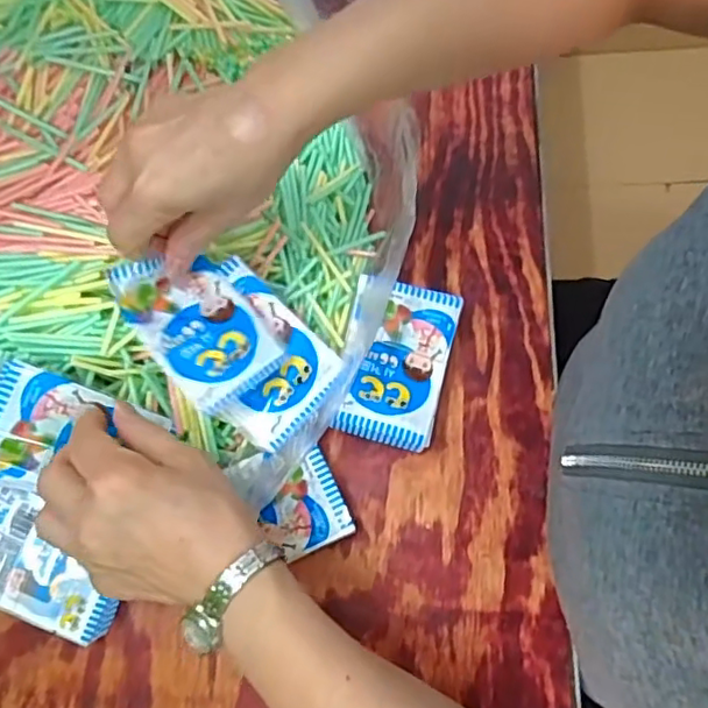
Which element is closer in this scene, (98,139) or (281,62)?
(281,62)

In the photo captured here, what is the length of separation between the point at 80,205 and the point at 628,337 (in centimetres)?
35.2

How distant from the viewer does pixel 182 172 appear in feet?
1.140

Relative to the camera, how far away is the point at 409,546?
1.461 ft

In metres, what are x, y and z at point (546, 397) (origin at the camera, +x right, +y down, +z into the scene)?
(0.134, 0.030, 0.470)

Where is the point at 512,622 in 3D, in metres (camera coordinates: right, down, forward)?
(0.102, 0.172, 0.434)

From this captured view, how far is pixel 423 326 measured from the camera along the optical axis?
0.455 meters

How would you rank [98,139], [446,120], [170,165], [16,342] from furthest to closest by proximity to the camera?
[446,120], [98,139], [16,342], [170,165]

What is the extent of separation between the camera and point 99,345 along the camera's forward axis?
1.398 ft

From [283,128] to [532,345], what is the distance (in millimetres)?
239

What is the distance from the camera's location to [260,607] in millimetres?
316

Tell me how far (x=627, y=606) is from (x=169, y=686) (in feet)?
1.011

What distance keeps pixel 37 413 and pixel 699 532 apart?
0.342 m

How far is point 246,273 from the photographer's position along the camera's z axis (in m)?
0.425

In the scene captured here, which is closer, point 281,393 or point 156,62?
point 281,393

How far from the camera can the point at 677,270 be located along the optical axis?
0.845 ft

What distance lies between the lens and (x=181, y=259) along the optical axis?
396 mm

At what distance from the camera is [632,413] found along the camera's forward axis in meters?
0.255

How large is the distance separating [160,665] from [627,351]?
0.344 meters

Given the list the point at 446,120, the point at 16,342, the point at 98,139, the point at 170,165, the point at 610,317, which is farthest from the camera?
the point at 446,120

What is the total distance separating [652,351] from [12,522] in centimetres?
38.5

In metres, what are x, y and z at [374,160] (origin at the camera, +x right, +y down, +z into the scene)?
(0.014, -0.136, 0.474)
